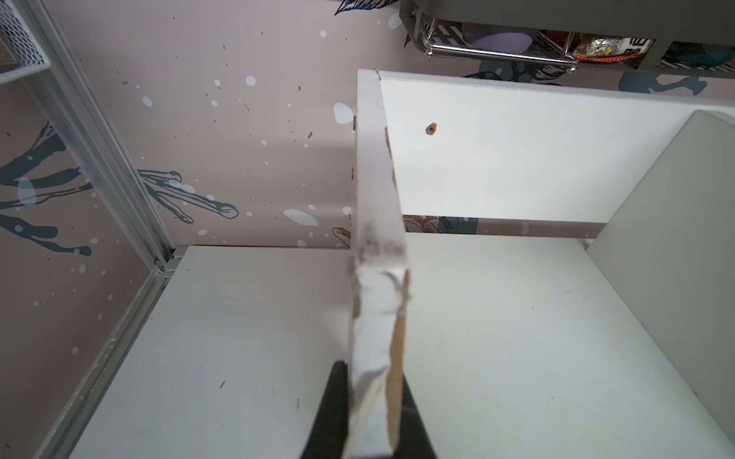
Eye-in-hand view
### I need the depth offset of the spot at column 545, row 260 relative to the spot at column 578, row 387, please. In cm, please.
~6.2 centimeters

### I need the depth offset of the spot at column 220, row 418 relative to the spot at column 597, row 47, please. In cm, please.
~12.0 centimeters

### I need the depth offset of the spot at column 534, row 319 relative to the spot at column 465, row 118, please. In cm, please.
~3.2 centimeters

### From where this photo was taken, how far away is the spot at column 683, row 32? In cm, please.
~20.7 centimeters

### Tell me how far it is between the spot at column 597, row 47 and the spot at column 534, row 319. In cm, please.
~21.6 centimeters

